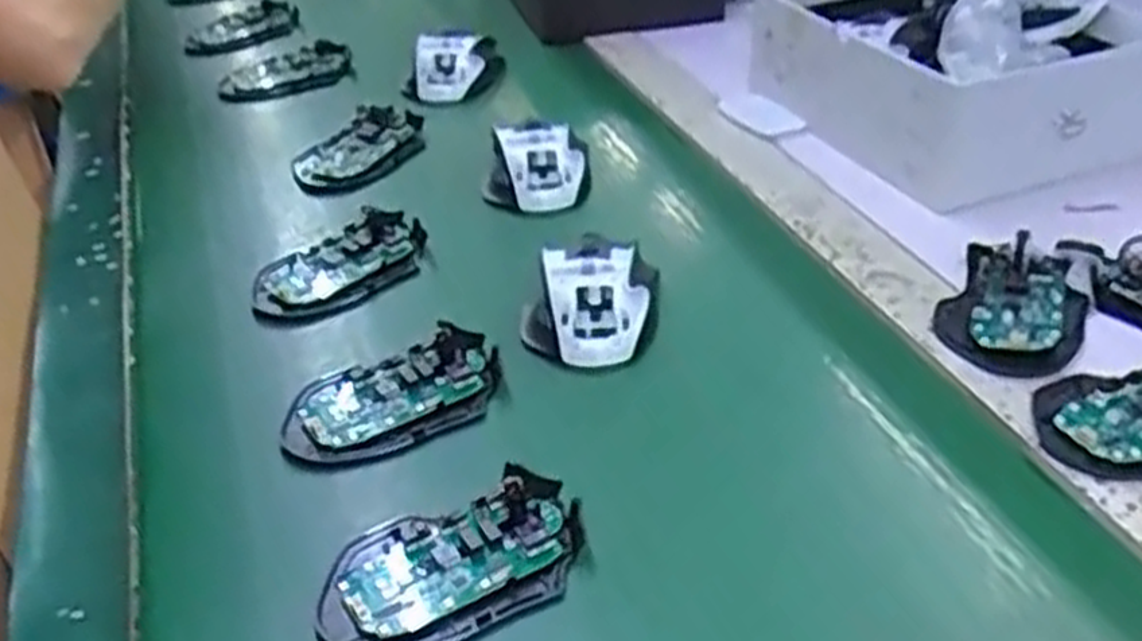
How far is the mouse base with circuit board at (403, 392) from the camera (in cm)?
55.9
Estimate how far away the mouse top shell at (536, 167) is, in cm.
75.0
